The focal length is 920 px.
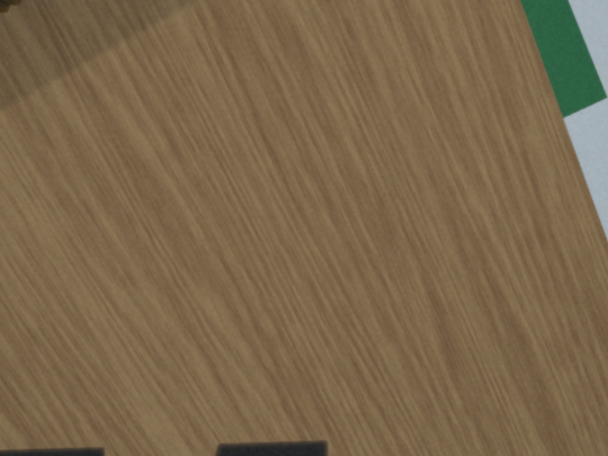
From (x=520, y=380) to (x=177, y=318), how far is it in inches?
4.04

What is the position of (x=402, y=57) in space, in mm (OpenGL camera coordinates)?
(25, 44, -234)

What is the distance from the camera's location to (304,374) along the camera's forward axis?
272 mm

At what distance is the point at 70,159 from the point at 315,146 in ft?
0.22

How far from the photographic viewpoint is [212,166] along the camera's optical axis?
0.25 meters

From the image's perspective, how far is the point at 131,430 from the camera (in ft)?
0.93

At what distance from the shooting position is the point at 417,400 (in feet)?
0.90

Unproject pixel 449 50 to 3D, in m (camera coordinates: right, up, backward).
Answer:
(0.037, 0.045, -0.233)

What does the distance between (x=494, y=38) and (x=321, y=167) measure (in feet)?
0.18

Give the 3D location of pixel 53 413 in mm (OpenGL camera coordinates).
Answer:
(-76, -56, -282)

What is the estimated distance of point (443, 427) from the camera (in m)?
0.28

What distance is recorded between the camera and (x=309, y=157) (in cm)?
24.6

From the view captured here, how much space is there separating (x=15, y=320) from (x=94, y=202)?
4.6 cm

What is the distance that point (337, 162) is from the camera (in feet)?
0.81

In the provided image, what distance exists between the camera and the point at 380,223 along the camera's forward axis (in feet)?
0.83

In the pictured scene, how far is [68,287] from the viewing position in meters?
0.27
